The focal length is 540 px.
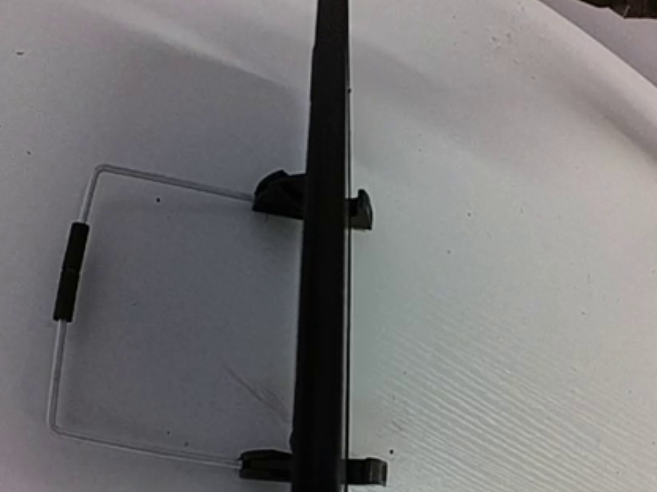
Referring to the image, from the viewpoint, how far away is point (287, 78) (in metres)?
0.390

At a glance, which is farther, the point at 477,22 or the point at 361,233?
the point at 477,22

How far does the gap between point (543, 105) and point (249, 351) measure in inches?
14.39

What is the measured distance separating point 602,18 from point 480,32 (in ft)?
0.741

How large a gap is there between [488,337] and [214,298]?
17.1 centimetres

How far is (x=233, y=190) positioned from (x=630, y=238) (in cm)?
33.8

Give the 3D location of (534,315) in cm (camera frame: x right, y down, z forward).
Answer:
(14.1, 4.6, 34.9)

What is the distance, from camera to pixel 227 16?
40.9 centimetres

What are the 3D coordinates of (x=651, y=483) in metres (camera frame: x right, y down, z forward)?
(0.232, 0.165, 0.310)

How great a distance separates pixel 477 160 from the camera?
0.405m

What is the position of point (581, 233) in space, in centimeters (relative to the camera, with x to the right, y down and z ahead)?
(20.4, -1.3, 40.4)

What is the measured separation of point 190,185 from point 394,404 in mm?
177

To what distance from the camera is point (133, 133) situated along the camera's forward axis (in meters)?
0.330

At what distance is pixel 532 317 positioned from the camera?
0.348 m

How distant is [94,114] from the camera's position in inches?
12.94

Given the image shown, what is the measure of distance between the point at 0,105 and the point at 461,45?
396 mm

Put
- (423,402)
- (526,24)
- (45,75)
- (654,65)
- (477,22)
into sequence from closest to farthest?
1. (423,402)
2. (45,75)
3. (477,22)
4. (526,24)
5. (654,65)

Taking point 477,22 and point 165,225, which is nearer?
point 165,225

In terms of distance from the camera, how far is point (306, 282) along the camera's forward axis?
0.069 metres

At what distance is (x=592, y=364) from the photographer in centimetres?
34.4

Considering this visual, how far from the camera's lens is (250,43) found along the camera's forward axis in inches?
15.76

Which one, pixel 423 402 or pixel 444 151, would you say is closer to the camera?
pixel 423 402

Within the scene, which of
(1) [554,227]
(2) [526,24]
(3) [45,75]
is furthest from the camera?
(2) [526,24]
